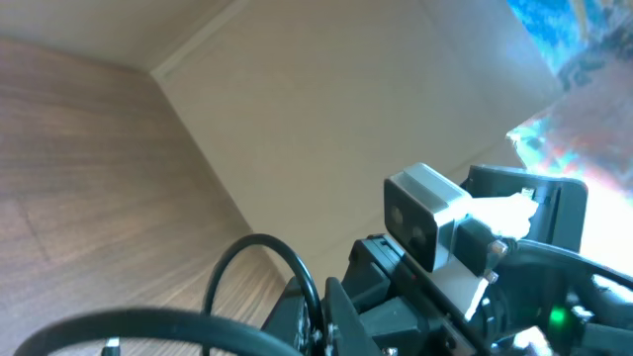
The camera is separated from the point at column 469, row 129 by 74.5 centimetres.
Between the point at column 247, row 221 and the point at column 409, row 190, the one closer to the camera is the point at column 409, row 190.
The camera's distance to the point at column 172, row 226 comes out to 62.2 centimetres.
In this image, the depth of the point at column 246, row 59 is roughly 82.0 centimetres.
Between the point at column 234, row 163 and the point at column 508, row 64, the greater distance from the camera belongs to the point at column 234, row 163.
